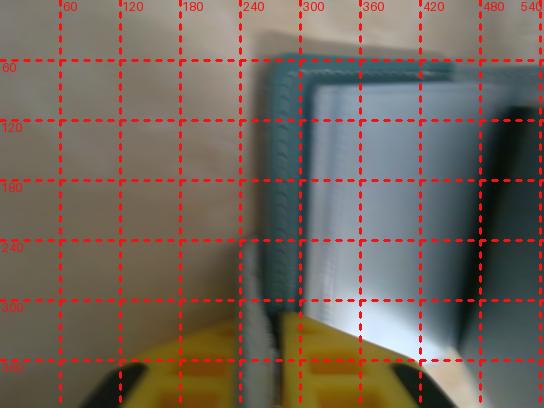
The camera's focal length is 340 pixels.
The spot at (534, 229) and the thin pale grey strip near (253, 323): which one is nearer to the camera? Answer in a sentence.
Of the spot at (534, 229) and the thin pale grey strip near (253, 323), nearest the camera position is the thin pale grey strip near (253, 323).

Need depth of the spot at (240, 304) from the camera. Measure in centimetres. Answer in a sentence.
Seen from the camera, the spot at (240, 304) lies at a depth of 7 cm.

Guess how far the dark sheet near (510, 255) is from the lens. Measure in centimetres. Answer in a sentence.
Relative to the camera, the dark sheet near (510, 255) sits at a depth of 10 cm.

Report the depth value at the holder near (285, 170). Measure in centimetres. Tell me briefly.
The camera depth at the holder near (285, 170) is 8 cm.

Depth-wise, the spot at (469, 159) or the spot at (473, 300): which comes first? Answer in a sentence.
From the camera's viewpoint, the closer of the spot at (469, 159) and the spot at (473, 300) is the spot at (469, 159).

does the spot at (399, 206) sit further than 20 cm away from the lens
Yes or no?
No

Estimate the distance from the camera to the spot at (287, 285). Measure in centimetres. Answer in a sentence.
Looking through the camera, the spot at (287, 285) is about 9 cm away.

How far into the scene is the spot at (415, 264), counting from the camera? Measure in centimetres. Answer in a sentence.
From the lens, the spot at (415, 264) is about 11 cm away.

